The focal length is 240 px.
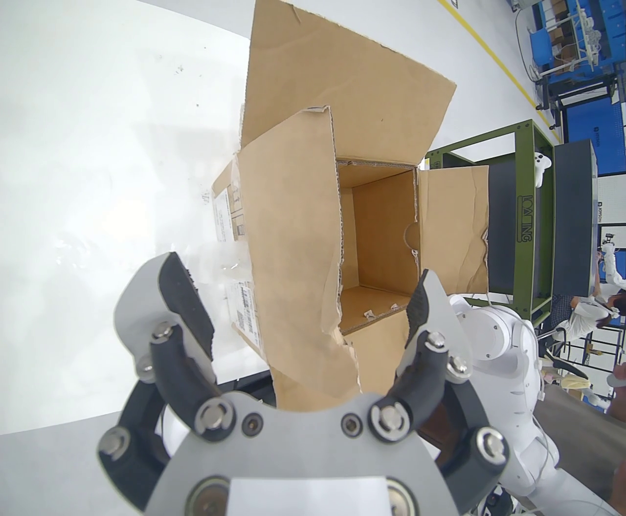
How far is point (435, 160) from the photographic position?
1031mm

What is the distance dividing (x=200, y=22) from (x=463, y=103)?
8.559 feet

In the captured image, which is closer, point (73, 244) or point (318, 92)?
point (318, 92)

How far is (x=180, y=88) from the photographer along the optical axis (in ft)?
1.112

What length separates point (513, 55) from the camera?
2826mm

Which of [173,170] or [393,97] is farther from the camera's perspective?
[173,170]

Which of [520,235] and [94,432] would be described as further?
[520,235]

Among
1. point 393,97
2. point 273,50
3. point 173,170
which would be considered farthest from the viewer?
point 173,170

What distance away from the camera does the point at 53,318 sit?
0.271 meters

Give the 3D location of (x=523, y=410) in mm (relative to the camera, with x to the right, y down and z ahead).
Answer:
(336, 228, 325)

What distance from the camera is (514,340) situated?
0.317m

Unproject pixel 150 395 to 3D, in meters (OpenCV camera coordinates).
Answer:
(-0.052, 0.046, 0.076)

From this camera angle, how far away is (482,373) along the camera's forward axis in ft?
1.132

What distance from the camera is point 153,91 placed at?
32.0cm

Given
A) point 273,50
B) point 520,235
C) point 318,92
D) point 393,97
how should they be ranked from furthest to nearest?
1. point 520,235
2. point 393,97
3. point 318,92
4. point 273,50

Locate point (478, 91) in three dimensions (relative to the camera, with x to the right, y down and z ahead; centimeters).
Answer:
(179.3, -174.2, 222.3)

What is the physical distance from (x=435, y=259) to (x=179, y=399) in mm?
442

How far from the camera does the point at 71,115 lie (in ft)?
0.893

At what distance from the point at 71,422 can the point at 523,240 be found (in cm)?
124.4

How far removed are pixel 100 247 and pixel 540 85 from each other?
214.94 inches

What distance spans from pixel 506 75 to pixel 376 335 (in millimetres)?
4198

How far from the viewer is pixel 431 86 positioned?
29.0 cm

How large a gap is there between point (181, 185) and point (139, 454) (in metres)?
0.360
